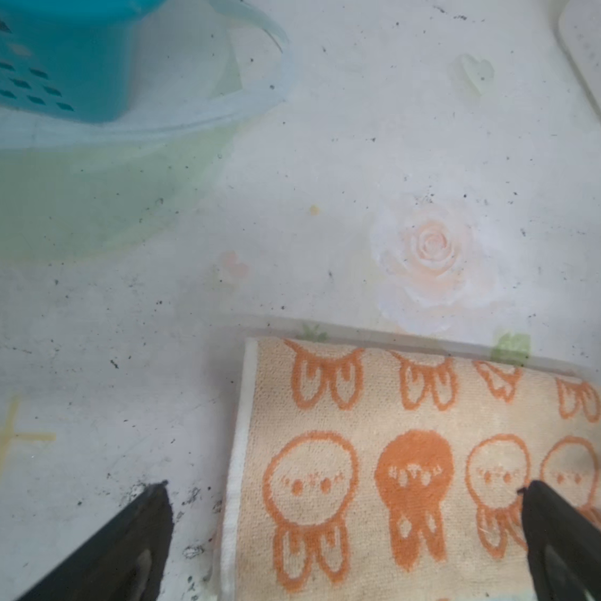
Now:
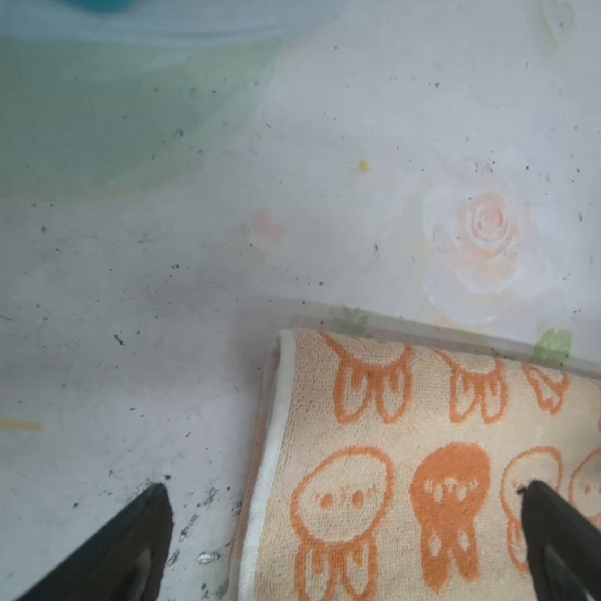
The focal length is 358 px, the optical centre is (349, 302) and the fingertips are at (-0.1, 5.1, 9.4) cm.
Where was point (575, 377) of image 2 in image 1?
[529, 370]
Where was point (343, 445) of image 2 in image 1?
[305, 428]
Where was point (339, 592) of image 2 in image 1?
[315, 570]
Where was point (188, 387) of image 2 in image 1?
[172, 400]
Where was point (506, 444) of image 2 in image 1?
[466, 432]
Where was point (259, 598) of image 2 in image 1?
[240, 574]
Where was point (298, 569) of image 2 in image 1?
[276, 549]
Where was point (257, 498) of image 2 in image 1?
[231, 479]
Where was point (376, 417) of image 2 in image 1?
[331, 403]
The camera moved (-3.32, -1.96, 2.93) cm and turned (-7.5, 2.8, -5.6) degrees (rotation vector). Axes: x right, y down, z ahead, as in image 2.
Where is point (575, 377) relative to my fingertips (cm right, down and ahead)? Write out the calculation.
Match in image 1: (529, 370)
Lens distortion: small
Without the rotation = (529, 370) rotated by (7.5, -2.8, 5.6) degrees = (500, 337)
Shift in x = 500 - 575 = -75 px
Pixels from centre = 500 - 349 = 151 px
Depth = (focal length * move right - pixels from centre * move ahead) / shift = (358 * (-3.32) - 151 * 2.93) / (-75) = (-1188.56 - 442.43) / (-75) = -1630.99 / (-75) = 21.7 cm
Right of the camera ~ 13.7 cm
Down from the camera ~ 4.3 cm
Offset = (right, down, depth) - fingertips = (13.7, 4.3, 21.7) - (-0.1, 5.1, 9.4) = (13.8, -0.8, 12.3) cm
If I closed now, would that point be between the fingertips? no
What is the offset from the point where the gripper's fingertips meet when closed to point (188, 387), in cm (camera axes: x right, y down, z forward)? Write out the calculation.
Match in image 1: (172, 400)
Lens distortion: small
Without the rotation = (172, 400) rotated by (7.5, -2.8, 5.6) degrees = (148, 335)
Shift in y = 335 - 387 = -52 px
Pixels from centre = 335 - 302 = 33 px
Depth = (focal length * move down - pixels from centre * move ahead) / shift = (358 * (-1.96) - 33 * 2.93) / (-52) = (-701.68 - 96.69) / (-52) = -798.37 / (-52) = 15.4 cm
Right of the camera ~ -6.9 cm
Down from the camera ~ 3.4 cm
Offset = (right, down, depth) - fingertips = (-6.9, 3.4, 15.4) - (-0.1, 5.1, 9.4) = (-6.8, -1.7, 6.0) cm
If I closed now, would that point be between the fingertips? no
